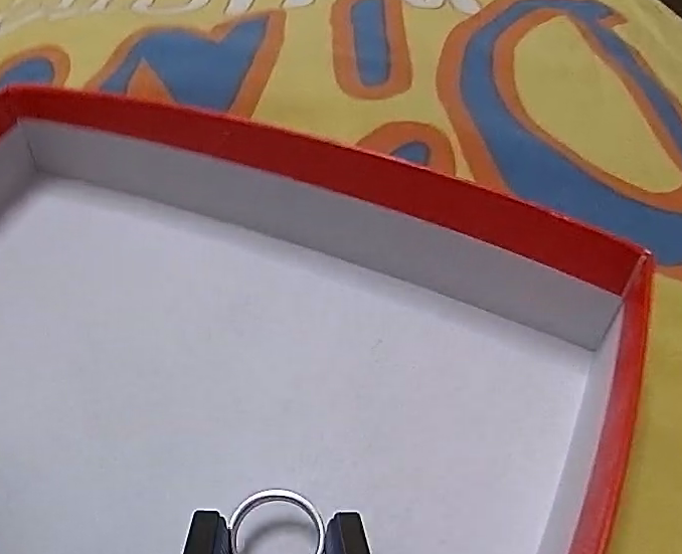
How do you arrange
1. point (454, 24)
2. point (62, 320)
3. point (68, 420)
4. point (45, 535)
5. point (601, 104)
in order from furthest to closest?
point (454, 24) > point (601, 104) > point (62, 320) > point (68, 420) > point (45, 535)

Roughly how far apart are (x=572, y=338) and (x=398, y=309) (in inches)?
1.87

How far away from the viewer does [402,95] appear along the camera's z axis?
0.23m

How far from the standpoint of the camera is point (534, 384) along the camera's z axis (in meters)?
0.15

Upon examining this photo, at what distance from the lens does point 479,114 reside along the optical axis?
0.22 metres

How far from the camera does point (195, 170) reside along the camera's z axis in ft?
0.58

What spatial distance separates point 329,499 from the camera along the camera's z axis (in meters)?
0.13

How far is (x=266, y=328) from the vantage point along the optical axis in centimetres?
16.2

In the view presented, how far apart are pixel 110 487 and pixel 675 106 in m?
0.28

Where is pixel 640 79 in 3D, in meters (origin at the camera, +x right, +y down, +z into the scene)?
(0.145, -0.099, 0.266)

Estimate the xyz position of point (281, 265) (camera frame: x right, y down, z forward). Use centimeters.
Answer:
(-1.7, -0.3, 17.6)

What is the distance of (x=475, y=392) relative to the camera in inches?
5.88

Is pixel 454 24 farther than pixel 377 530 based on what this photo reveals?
Yes

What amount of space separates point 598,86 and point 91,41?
0.783ft

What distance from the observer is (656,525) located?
12.4 centimetres

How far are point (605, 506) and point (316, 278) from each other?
0.10 metres

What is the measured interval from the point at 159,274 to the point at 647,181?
0.565 feet

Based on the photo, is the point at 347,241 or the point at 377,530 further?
the point at 347,241

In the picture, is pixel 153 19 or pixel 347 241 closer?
pixel 347 241

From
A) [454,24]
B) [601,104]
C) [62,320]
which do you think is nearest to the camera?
[62,320]

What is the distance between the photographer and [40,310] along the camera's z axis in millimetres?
169

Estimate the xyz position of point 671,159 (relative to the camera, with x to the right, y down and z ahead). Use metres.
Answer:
(0.132, -0.051, 0.221)

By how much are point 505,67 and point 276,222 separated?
0.462 ft
